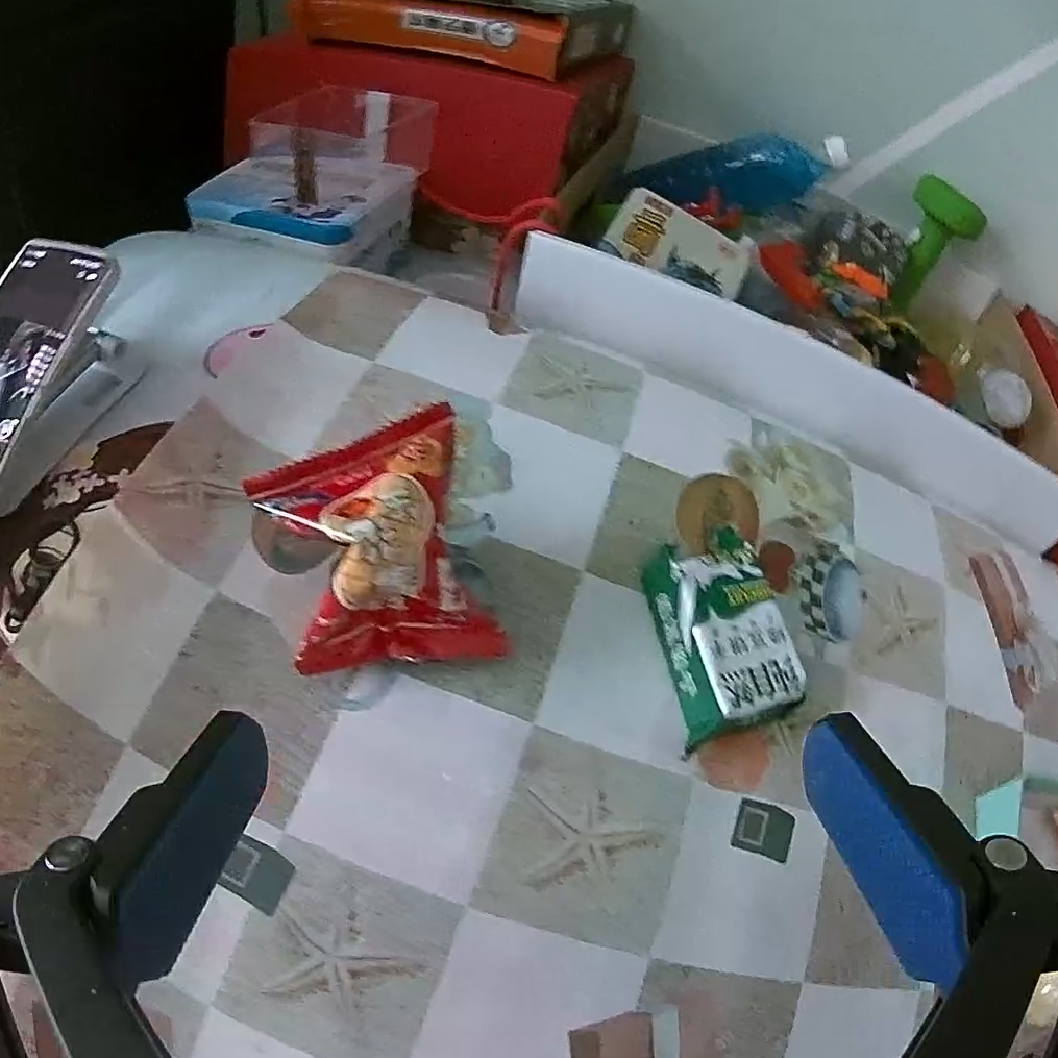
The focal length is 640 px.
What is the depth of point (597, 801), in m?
0.202
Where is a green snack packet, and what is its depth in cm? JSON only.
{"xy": [733, 663], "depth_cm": 21.3}
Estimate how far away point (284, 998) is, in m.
0.146
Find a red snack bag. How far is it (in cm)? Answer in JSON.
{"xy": [397, 601], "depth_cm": 19.9}
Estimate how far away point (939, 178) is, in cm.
42.6
